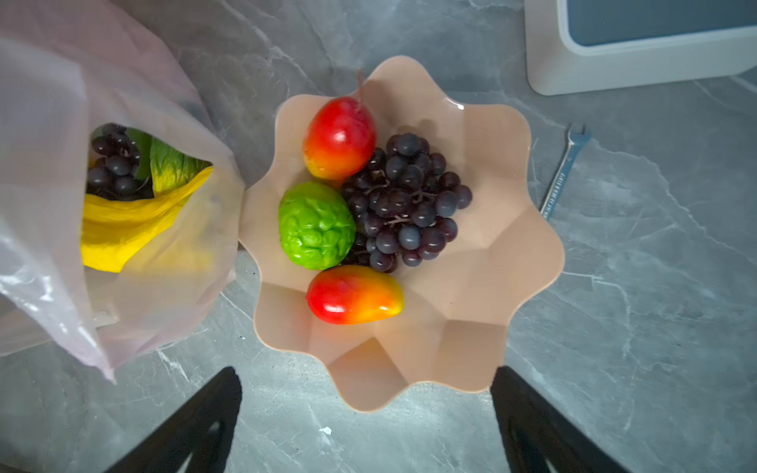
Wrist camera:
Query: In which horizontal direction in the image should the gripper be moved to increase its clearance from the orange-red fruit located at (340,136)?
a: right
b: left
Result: a
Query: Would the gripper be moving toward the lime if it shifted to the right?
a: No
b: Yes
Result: a
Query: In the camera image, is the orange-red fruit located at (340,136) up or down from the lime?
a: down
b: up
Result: b
